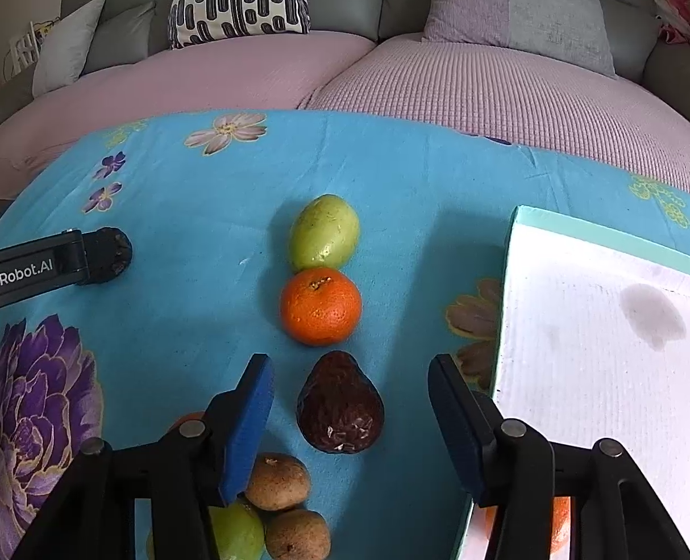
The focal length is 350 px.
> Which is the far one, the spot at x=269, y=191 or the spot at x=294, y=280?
The spot at x=269, y=191
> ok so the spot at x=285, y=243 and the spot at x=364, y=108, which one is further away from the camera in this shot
The spot at x=364, y=108
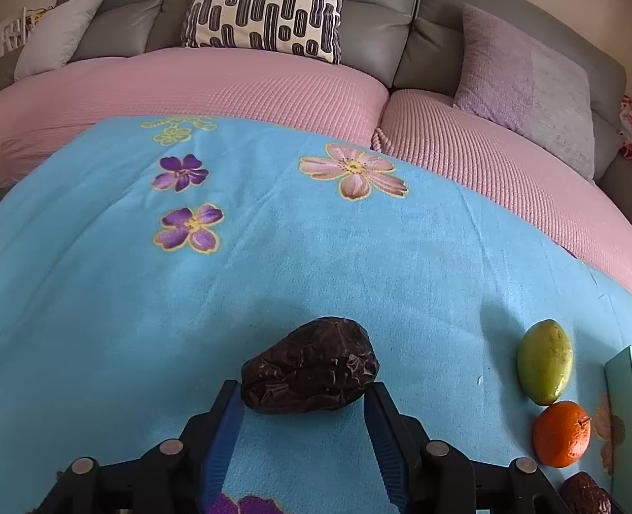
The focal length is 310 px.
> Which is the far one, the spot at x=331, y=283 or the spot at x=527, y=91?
The spot at x=527, y=91
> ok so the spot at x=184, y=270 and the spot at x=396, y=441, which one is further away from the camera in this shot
The spot at x=184, y=270
